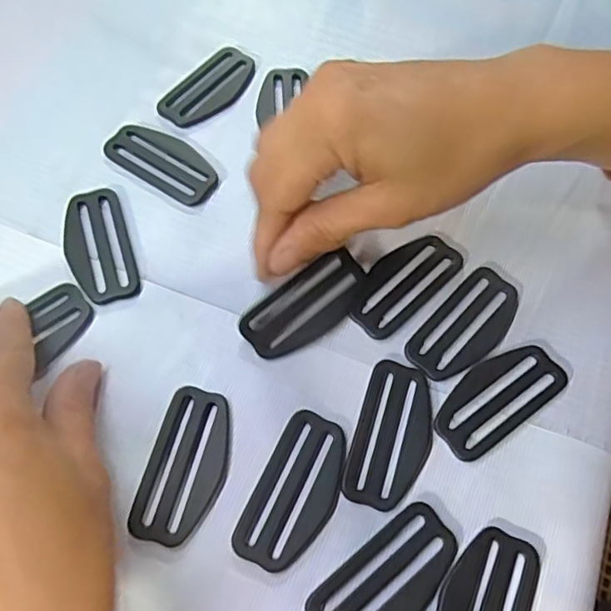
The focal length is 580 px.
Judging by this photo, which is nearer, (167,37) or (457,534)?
(457,534)

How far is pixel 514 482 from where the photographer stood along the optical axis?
0.228 metres

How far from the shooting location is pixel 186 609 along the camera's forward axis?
0.204 metres

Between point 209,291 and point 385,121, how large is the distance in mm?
110

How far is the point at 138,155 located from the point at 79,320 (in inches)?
3.58

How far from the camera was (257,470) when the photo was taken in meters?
0.225

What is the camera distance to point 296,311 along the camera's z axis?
25.4 cm

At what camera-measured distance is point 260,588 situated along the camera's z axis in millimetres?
208

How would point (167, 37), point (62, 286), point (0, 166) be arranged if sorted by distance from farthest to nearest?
1. point (167, 37)
2. point (0, 166)
3. point (62, 286)

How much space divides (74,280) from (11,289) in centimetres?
2.9

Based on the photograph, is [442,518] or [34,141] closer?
[442,518]

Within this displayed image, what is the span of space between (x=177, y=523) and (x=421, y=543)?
0.092 meters

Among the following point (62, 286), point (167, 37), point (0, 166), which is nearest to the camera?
point (62, 286)

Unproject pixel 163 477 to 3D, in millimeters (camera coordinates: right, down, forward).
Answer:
(-55, 67, 223)

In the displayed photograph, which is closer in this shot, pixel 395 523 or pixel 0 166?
pixel 395 523

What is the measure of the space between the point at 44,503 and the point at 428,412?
0.479ft

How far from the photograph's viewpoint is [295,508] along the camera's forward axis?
221mm

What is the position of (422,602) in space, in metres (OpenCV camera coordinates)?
(0.042, 0.107, 0.209)

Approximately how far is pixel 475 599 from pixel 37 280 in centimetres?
22.2

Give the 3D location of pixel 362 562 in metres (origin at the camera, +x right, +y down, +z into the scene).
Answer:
(0.021, 0.095, 0.214)

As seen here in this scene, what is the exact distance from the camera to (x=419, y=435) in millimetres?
234

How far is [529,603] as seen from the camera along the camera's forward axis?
21.0 cm

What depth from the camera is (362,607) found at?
0.681ft
